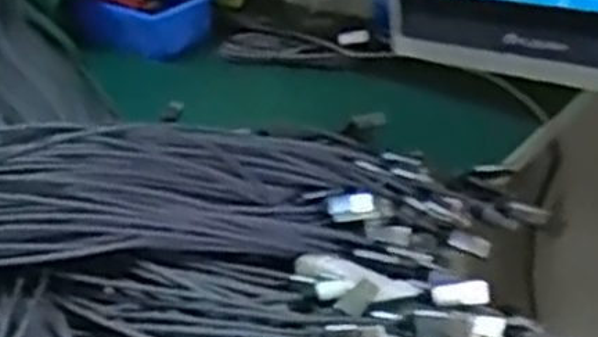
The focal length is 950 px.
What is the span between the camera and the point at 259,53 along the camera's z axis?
39.20 inches

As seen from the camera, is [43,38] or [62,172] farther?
[43,38]

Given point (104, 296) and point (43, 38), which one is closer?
point (104, 296)

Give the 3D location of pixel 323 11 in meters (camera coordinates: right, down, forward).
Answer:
(0.026, -0.170, 1.032)

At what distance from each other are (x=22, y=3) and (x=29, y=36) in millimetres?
36

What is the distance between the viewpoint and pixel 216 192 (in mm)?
642

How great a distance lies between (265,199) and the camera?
645 mm

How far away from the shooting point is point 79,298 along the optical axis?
570mm

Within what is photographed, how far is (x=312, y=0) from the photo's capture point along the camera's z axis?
102.4 centimetres

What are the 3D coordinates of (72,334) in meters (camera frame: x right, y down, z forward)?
(-0.131, 0.096, 0.551)

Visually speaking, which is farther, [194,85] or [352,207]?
[194,85]

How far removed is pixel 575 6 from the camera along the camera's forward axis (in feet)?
1.98

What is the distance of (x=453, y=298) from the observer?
0.52 meters

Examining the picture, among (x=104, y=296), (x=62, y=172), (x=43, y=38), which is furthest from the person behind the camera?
(x=43, y=38)

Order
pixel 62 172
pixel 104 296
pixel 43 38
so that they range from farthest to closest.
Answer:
1. pixel 43 38
2. pixel 62 172
3. pixel 104 296

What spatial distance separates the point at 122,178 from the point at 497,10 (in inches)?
10.87

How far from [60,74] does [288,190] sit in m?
0.45

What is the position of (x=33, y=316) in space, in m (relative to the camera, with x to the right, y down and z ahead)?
(-0.152, 0.085, 0.545)

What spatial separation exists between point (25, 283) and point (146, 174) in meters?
0.11

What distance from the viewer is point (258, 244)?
2.050ft

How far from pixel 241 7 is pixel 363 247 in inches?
22.75

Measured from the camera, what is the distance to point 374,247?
0.62 m

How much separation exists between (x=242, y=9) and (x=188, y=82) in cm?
15.0
